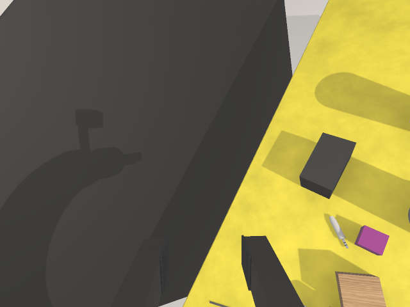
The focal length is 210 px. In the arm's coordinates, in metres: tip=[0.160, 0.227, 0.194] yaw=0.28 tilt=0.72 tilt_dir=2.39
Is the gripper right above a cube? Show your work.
Cube: pixel (372, 241)
Where the gripper would land, going straight down: (273, 252)
Error right in the picture ≈ 0.137 m
Error up in the picture ≈ 0.010 m
Picture right, in the arm's axes = (cos(yaw), sin(yaw)) = (cos(0.28), sin(0.28)) = (0.961, 0.276)
Picture up, in the arm's axes = (-sin(yaw), cos(yaw)) = (-0.276, 0.961)
Move = error right · picture right + error up · picture up = 0.137 · (0.961, 0.276) + 0.010 · (-0.276, 0.961) = (0.129, 0.047) m
Goal = tip + move = (0.160, 0.227) + (0.129, 0.047) = (0.289, 0.274) m
Length of the move = √(0.129² + 0.047²) = 0.137 m
Lined up (within 0.02 m)? 0.137 ≥ 0.02, so no
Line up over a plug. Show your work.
Plug: pixel (337, 229)
Where the gripper would land, going straight down: (273, 252)
Error right in the picture ≈ 0.102 m
Error up in the picture ≈ 0.028 m
Picture right, in the arm's axes = (cos(yaw), sin(yaw)) = (cos(0.28), sin(0.28)) = (0.961, 0.276)
Picture up, in the arm's axes = (-sin(yaw), cos(yaw)) = (-0.276, 0.961)
Move = error right · picture right + error up · picture up = 0.102 · (0.961, 0.276) + 0.028 · (-0.276, 0.961) = (0.090, 0.055) m
Goal = tip + move = (0.160, 0.227) + (0.090, 0.055) = (0.250, 0.282) m
Length of the move = √(0.090² + 0.055²) = 0.105 m
Lined up before moving (within 0.02 m)? 0.105 ≥ 0.02, so no
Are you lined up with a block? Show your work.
Block: pixel (359, 289)
Where the gripper would land, going straight down: (273, 252)
Error right in the picture ≈ 0.104 m
Error up in the picture ≈ -0.047 m
Picture right, in the arm's axes = (cos(yaw), sin(yaw)) = (cos(0.28), sin(0.28)) = (0.961, 0.276)
Picture up, in the arm's axes = (-sin(yaw), cos(yaw)) = (-0.276, 0.961)
Move = error right · picture right + error up · picture up = 0.104 · (0.961, 0.276) + (-0.047) · (-0.276, 0.961) = (0.113, -0.016) m
Goal = tip + move = (0.160, 0.227) + (0.113, -0.016) = (0.273, 0.211) m
Length of the move = √(0.113² + (-0.016)²) = 0.114 m
Lined up (within 0.02 m)? 0.114 ≥ 0.02, so no
